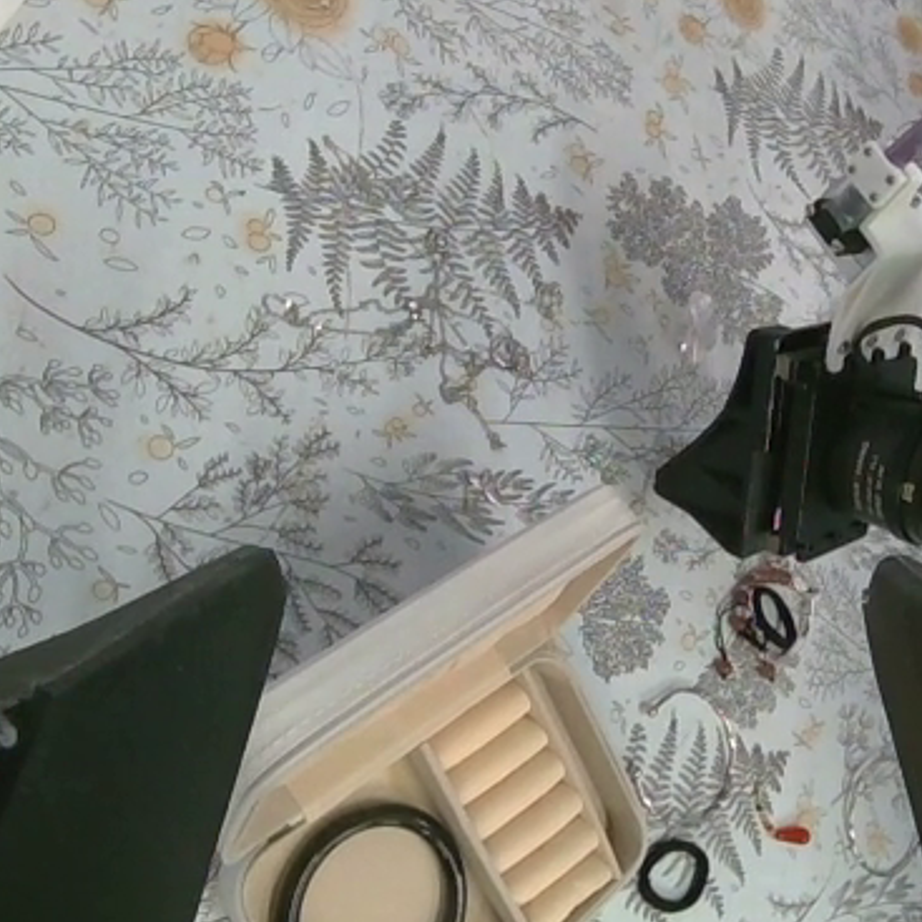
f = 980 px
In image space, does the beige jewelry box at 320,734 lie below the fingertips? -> Yes
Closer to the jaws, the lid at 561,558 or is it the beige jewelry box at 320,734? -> The beige jewelry box
